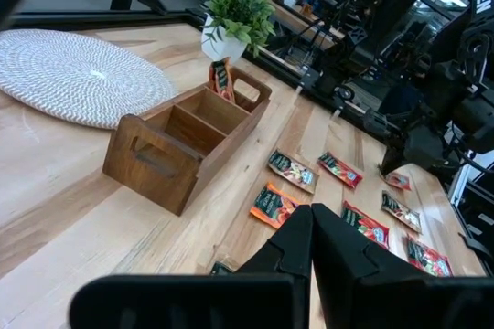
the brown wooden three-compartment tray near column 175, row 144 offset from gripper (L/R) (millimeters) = left by 98
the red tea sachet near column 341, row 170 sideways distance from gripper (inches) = right by 3.3
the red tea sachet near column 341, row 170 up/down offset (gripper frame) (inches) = down by 4.7
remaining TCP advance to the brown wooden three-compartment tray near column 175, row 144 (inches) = 5.1
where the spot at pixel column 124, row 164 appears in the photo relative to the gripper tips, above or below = above
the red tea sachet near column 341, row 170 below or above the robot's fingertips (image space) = above
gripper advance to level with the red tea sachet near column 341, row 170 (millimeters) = 371
